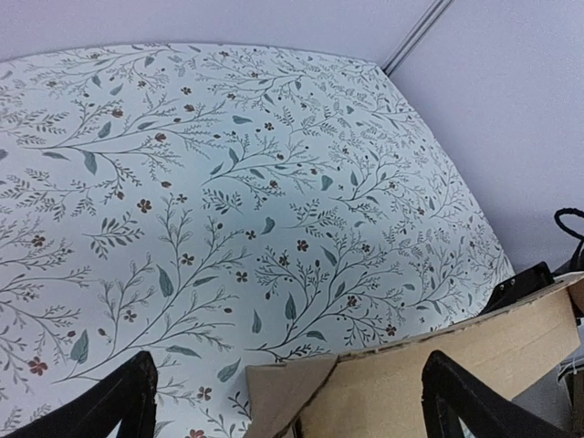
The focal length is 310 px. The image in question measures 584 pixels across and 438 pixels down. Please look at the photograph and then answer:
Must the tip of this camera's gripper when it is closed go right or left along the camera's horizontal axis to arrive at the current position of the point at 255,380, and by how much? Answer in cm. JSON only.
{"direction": "left", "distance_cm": 3.0}

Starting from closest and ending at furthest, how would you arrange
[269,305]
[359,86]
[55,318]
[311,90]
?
[55,318], [269,305], [311,90], [359,86]

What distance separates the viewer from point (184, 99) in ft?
1.405

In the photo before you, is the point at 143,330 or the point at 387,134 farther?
the point at 387,134

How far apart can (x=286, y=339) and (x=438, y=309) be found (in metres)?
0.271

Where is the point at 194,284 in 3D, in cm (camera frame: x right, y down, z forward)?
(-9.9, 7.3, 31.0)

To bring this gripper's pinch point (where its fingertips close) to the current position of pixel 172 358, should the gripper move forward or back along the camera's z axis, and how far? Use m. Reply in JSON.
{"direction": "forward", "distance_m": 0.170}

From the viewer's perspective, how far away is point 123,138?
1.154 ft

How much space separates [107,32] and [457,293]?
75.2 centimetres

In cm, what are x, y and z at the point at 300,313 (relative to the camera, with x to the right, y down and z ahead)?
(1.3, 11.4, 34.5)

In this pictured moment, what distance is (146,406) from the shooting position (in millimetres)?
81

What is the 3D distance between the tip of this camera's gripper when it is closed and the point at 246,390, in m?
0.226

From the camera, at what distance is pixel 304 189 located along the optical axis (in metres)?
0.441

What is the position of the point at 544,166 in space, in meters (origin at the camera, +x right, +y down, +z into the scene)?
(0.608, -0.114, 0.564)

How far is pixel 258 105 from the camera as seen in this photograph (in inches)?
19.24

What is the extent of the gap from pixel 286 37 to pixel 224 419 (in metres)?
0.684

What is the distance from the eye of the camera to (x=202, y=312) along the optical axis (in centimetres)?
29.9

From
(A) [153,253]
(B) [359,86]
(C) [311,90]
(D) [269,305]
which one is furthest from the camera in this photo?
(B) [359,86]

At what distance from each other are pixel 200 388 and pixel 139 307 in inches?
3.90

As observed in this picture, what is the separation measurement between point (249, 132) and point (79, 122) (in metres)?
0.245

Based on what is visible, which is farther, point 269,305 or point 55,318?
point 269,305

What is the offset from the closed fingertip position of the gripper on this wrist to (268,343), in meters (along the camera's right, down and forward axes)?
(-0.022, 0.085, 0.219)

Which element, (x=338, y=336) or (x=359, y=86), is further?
(x=359, y=86)

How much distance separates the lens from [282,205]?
0.410m

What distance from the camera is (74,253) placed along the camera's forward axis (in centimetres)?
26.5

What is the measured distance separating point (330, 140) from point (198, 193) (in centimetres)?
26.5

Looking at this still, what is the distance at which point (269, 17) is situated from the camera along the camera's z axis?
537 millimetres
